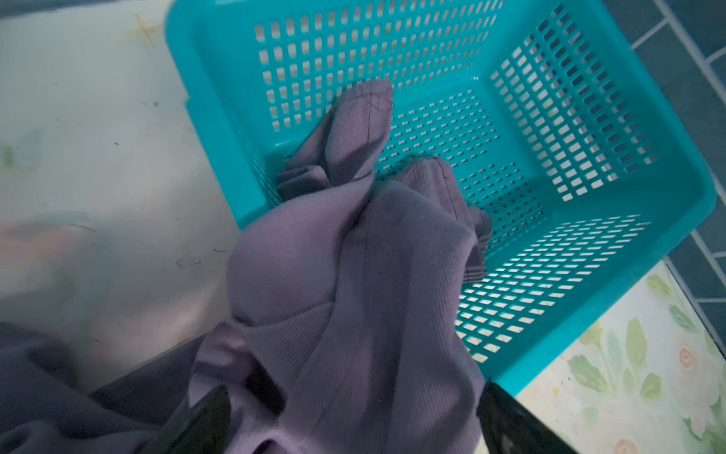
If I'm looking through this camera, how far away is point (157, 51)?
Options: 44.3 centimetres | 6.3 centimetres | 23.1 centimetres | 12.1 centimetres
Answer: 23.1 centimetres
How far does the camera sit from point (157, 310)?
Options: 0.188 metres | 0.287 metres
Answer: 0.188 metres
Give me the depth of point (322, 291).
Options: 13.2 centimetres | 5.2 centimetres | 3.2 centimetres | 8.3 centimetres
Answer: 13.2 centimetres
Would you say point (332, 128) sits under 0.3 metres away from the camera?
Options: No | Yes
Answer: Yes
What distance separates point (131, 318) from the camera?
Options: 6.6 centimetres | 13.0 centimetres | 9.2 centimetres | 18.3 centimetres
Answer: 18.3 centimetres
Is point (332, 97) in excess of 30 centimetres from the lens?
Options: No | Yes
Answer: No
